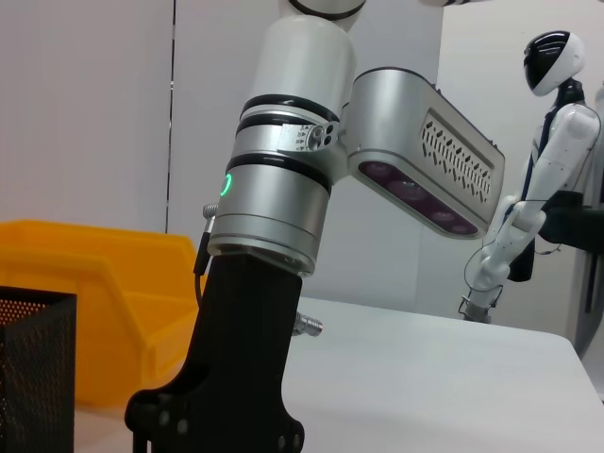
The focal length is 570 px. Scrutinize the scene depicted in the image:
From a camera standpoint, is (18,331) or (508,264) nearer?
(18,331)

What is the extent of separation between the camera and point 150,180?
2.884 feet

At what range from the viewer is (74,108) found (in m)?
0.696

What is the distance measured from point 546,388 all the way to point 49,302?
17.47 inches

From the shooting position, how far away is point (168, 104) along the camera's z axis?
0.907m

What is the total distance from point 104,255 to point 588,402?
1.533 ft

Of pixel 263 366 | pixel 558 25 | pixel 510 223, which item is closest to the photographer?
pixel 263 366

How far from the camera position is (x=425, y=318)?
2.510ft

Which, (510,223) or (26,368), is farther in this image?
(510,223)

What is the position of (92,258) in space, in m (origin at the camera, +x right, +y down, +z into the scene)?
(-0.148, 0.022, 0.419)

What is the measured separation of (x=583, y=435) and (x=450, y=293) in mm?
2123

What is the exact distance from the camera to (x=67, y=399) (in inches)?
13.86

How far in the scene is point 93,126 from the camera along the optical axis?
28.98 inches

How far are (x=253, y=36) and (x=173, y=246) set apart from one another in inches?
17.65

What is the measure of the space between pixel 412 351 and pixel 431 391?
0.346ft

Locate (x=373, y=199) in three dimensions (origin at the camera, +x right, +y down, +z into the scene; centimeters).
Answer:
(11.2, -4.2, 83.4)

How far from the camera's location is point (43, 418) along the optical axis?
32.8cm

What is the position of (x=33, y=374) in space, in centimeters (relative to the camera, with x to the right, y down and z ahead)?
(-14.2, 7.9, 31.5)

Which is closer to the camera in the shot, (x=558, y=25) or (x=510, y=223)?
(x=510, y=223)

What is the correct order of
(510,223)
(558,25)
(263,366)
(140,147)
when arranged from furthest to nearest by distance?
(558,25), (510,223), (140,147), (263,366)

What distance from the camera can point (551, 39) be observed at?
1.928 metres

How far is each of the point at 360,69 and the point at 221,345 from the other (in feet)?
2.063

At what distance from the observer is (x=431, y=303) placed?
2.540 metres
